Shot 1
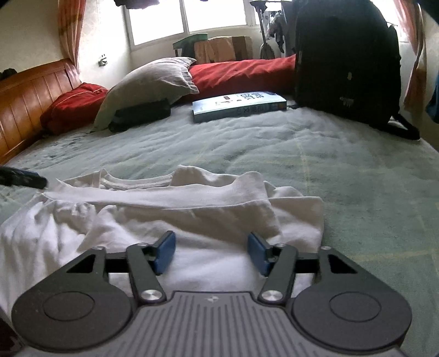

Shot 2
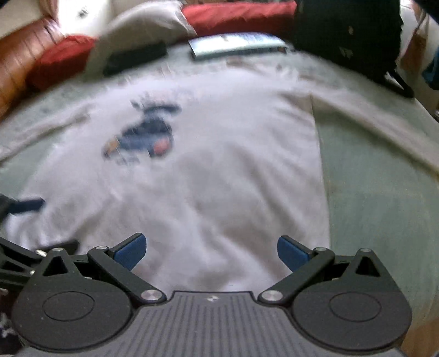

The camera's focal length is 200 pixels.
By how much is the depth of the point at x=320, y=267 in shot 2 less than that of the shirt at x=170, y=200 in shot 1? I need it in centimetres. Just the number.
13.2
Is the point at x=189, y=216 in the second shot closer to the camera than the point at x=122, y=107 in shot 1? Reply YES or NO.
YES
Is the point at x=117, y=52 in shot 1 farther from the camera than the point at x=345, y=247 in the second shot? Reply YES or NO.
YES
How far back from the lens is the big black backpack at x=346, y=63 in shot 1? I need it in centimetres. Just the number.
38.4
